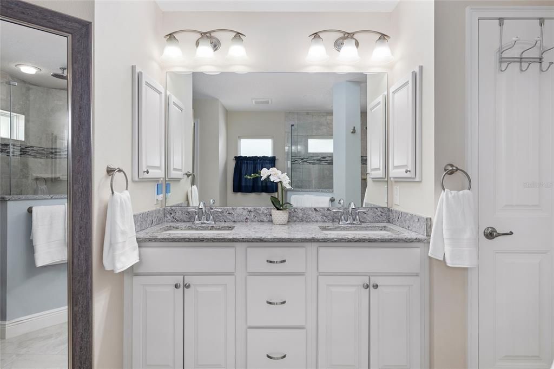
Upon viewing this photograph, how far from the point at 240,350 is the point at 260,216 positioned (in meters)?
0.93

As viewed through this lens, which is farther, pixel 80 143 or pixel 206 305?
pixel 206 305

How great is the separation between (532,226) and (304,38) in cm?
190

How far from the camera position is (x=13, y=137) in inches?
53.5

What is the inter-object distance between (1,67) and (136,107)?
0.65 meters

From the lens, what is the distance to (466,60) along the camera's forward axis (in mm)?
1713

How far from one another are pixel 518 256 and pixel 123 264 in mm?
2088

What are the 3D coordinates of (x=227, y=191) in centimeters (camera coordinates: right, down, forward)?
(-38, 5, 241)

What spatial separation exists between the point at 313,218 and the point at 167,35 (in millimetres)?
1714

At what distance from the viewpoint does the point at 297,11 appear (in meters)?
2.35

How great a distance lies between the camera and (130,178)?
1874 mm

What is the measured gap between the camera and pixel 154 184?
2.21 meters

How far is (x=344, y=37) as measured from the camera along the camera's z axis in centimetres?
229

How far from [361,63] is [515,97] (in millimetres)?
1044

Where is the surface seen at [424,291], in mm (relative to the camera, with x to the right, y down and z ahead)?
(831, 603, 1771)

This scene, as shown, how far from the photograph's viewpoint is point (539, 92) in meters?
1.69

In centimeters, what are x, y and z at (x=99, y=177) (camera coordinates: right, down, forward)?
(-90, -4, 159)

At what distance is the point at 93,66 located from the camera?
1.55m

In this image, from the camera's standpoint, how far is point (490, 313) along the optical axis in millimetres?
1723
